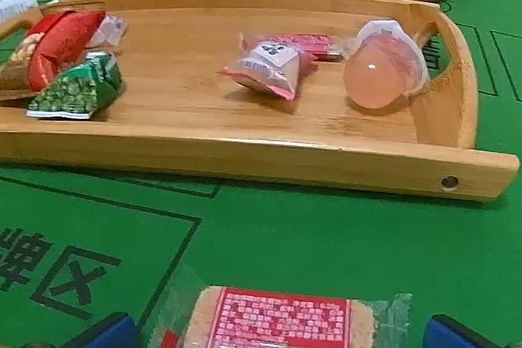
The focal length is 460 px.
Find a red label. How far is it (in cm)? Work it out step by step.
Pixel: (265, 335)
Endpoints: (210, 330), (347, 344)
Span in the image = √((347 − 210)² + (344 − 330)²) = 138 px
Real span ≈ 4.6 cm
Distance = focal length × real span / span in the image = 460 × 4.6 / 138 = 15.3 cm
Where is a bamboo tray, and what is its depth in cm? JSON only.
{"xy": [169, 101], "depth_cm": 26.5}
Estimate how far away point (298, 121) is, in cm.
24.6
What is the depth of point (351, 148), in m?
0.195
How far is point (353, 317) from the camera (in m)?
0.157
